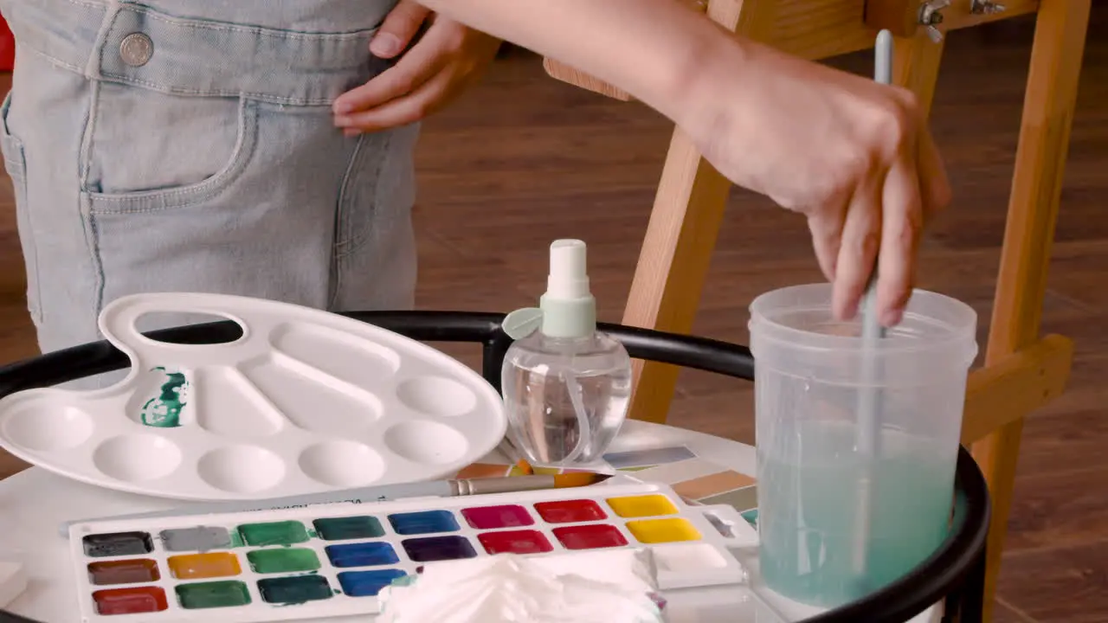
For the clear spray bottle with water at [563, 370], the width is 57 mm.
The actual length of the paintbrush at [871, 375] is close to 208 mm.
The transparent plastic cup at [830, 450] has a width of 76 mm.
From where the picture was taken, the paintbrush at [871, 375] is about 839 mm away.
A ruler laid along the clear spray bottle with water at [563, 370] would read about 102 mm.
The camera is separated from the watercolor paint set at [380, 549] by 889 mm.
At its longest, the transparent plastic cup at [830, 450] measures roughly 124 mm.
